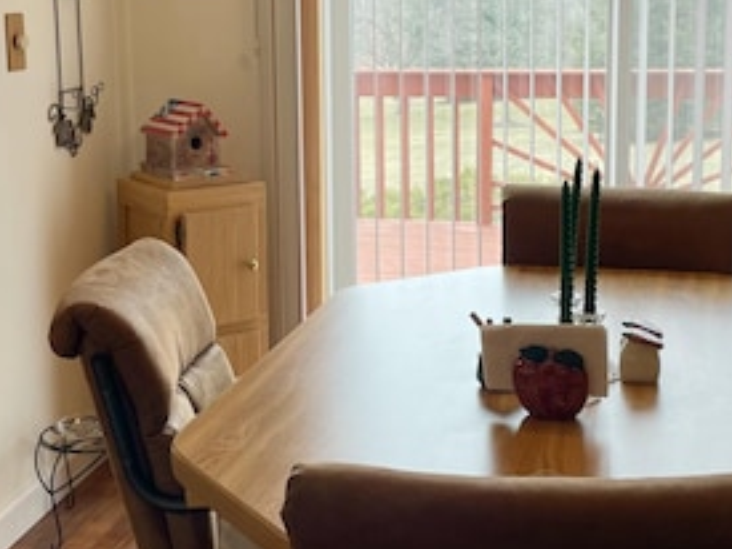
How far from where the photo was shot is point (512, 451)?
5.02ft

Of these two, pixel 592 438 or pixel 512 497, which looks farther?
pixel 592 438

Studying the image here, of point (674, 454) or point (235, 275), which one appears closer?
point (674, 454)

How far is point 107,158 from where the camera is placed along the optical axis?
11.6 feet

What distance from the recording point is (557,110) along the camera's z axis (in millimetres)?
3324

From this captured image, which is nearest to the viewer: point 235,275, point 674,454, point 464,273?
point 674,454

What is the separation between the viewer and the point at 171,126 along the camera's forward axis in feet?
10.9

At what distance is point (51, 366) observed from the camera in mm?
3267

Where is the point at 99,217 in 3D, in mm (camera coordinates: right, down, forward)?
(-782, -170, 3494)

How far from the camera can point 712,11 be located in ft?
10.4

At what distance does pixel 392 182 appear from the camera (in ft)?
11.6

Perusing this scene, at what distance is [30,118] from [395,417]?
69.4 inches

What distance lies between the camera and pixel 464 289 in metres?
2.34

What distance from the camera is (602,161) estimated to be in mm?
3339

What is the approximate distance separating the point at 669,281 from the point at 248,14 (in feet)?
5.25

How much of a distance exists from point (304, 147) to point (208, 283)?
542mm

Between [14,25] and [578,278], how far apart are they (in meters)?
1.51

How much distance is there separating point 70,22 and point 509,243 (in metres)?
1.41

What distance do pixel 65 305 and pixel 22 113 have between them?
1.46 m

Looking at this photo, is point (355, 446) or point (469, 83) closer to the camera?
point (355, 446)

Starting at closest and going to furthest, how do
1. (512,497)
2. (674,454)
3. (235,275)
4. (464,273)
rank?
(512,497), (674,454), (464,273), (235,275)

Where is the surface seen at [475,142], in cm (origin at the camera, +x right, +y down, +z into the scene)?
(31, -38, 340)

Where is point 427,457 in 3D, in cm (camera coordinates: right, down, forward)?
(8, 22, 151)
